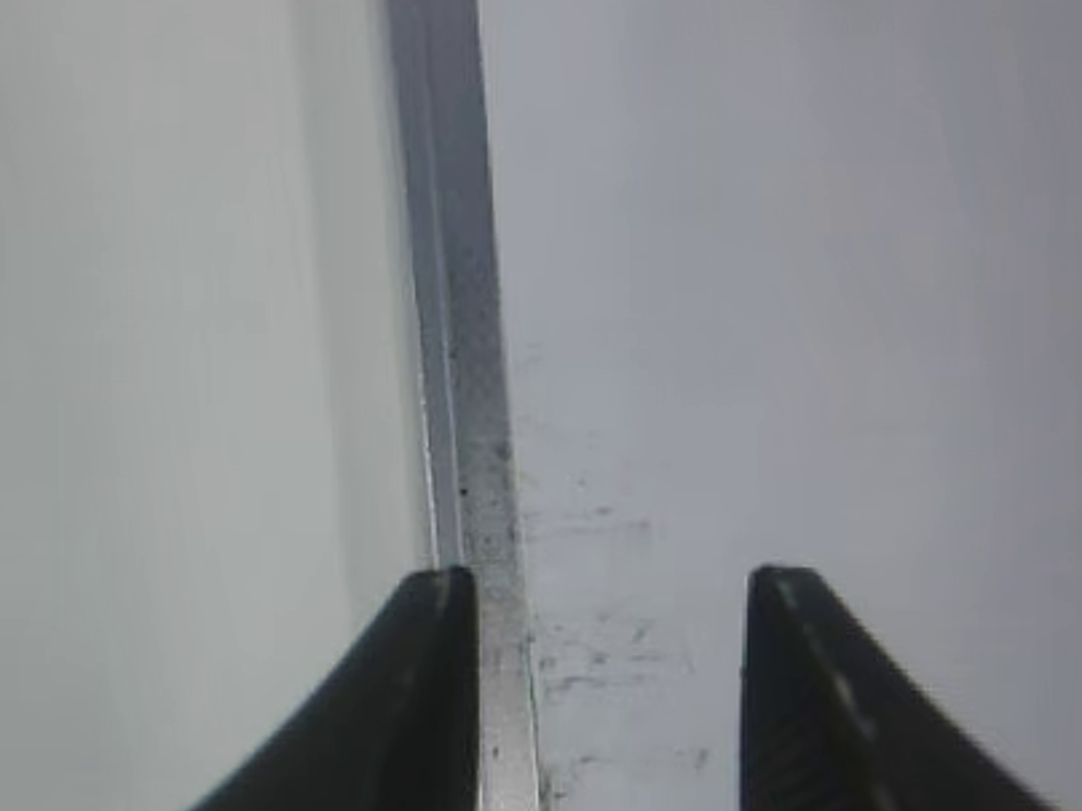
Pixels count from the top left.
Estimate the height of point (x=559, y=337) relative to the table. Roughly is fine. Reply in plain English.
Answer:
Its height is 0 mm.
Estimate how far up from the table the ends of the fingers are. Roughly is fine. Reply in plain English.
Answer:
The tips are 136 mm up.
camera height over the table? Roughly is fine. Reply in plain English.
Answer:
The camera is at 250 mm.
